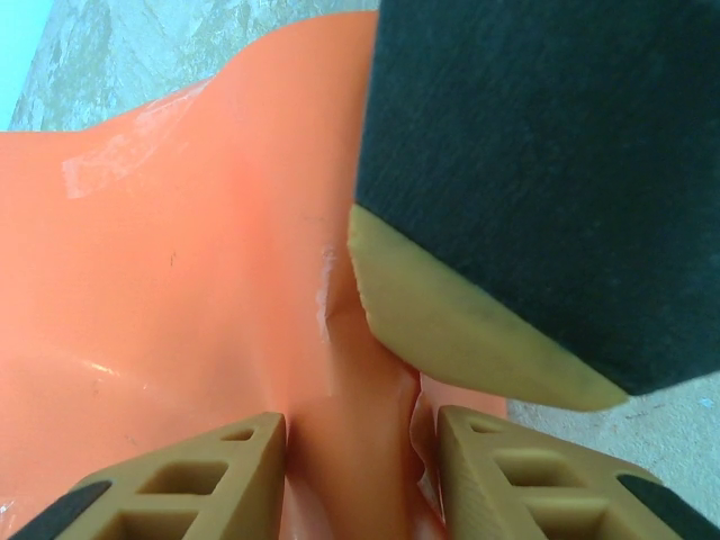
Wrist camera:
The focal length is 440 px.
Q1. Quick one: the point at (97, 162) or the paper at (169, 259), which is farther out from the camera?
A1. point at (97, 162)

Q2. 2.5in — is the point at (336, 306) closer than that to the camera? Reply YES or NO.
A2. NO

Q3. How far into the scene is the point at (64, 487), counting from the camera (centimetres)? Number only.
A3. 12.5

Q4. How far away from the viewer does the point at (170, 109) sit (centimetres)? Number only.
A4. 13.0

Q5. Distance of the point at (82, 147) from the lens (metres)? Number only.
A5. 0.143

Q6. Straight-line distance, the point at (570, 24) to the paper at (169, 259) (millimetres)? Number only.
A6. 109

